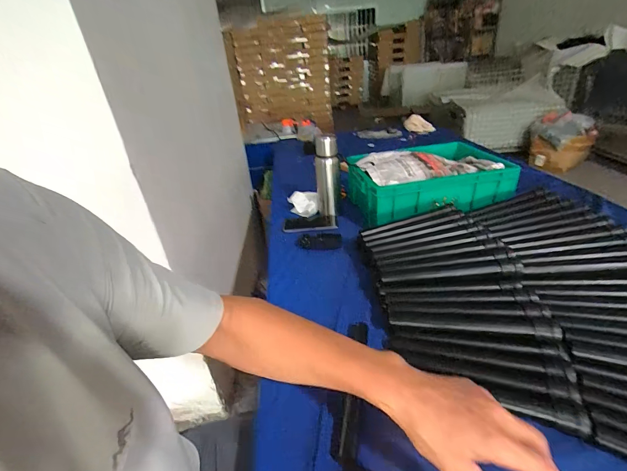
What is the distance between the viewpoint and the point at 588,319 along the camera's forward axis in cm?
49.7

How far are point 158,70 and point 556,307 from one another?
1.176 meters

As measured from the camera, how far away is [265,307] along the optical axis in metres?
0.386

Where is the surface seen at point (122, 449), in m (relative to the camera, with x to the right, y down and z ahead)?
(-0.147, 0.164, 0.241)

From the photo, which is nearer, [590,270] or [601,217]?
[590,270]

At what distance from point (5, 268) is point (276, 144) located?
1.769m

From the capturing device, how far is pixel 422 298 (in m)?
0.561

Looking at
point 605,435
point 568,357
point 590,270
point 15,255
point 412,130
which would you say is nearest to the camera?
point 15,255

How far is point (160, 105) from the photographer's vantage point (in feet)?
3.408

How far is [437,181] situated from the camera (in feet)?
2.569

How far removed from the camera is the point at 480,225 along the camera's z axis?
2.224 ft

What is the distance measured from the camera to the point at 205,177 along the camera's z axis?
1340 millimetres

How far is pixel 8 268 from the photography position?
179mm

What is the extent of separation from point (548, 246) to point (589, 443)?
14.23 inches

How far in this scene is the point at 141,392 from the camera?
10.63 inches

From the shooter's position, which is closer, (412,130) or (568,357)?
(568,357)

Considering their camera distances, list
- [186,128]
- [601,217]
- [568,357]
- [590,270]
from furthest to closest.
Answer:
[186,128] > [601,217] > [590,270] > [568,357]

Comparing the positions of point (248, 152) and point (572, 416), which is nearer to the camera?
point (572, 416)

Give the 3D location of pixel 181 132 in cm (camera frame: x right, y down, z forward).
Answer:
(-50.6, -39.6, 121.0)

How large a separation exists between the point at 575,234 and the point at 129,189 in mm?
965

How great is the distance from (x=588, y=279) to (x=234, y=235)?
1.268m

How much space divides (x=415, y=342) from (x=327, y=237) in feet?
1.236

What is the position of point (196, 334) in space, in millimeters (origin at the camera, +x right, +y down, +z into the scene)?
(-125, 105, 335)
